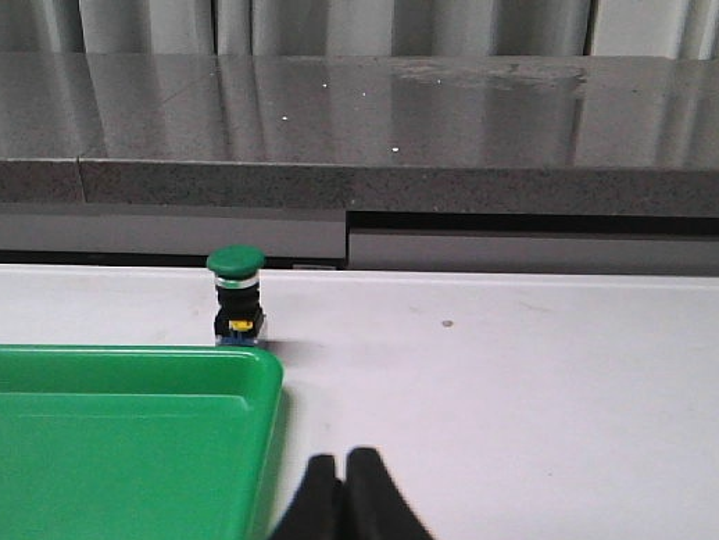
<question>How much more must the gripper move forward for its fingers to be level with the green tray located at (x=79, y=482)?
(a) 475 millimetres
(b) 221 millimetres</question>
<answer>(b) 221 millimetres</answer>
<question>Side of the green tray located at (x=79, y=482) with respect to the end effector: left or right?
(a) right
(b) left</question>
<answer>(b) left</answer>
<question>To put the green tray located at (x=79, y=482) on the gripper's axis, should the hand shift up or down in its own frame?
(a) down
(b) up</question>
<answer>(a) down</answer>
